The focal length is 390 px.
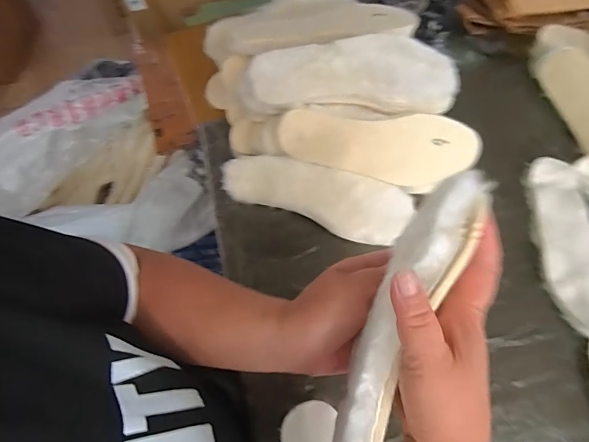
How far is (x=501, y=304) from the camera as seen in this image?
1.544 ft

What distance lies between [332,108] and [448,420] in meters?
0.402

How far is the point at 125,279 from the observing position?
345 millimetres

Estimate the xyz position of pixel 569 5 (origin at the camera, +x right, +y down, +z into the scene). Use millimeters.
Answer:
(507, -398, 714)

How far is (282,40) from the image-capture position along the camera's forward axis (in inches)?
21.00

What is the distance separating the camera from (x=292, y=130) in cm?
52.0

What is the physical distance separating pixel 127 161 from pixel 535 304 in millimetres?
888

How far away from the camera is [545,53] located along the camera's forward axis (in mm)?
641

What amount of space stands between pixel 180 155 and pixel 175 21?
20.44 inches

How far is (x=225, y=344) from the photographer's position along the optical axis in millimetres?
323

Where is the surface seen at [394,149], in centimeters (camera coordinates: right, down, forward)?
(13.3, -9.6, 51.7)

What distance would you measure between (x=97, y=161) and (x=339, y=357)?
2.765ft

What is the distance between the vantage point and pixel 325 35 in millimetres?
534

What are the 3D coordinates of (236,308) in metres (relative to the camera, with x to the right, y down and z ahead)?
(-0.049, 0.073, 0.322)

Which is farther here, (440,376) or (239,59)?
(239,59)

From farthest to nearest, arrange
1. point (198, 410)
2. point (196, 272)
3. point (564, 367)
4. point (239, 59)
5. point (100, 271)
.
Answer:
1. point (239, 59)
2. point (564, 367)
3. point (196, 272)
4. point (100, 271)
5. point (198, 410)

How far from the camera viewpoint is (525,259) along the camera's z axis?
0.501 meters

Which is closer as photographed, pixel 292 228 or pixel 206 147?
pixel 292 228

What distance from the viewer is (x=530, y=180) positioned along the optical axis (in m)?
0.550

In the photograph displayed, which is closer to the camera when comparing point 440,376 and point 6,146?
point 440,376

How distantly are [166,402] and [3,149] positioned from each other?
79.9 cm

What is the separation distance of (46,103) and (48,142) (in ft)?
0.274

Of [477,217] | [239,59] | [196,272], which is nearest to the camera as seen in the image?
[477,217]
